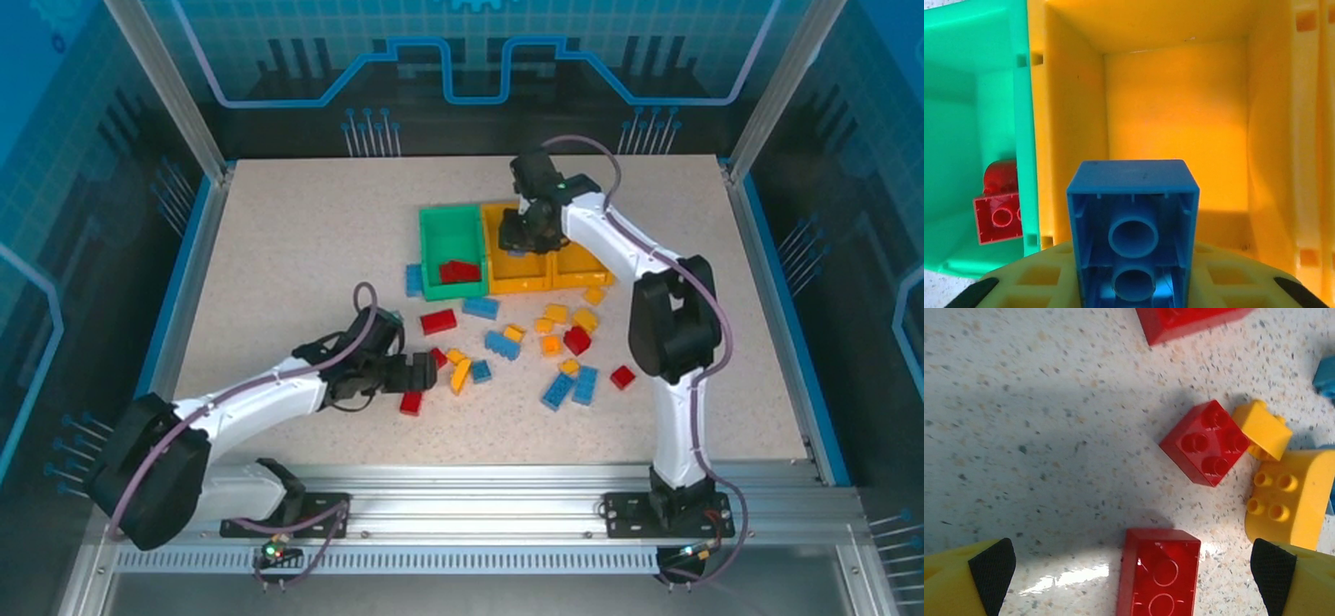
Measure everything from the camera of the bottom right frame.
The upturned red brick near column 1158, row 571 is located 2.6 cm from the end effector's fingertips.
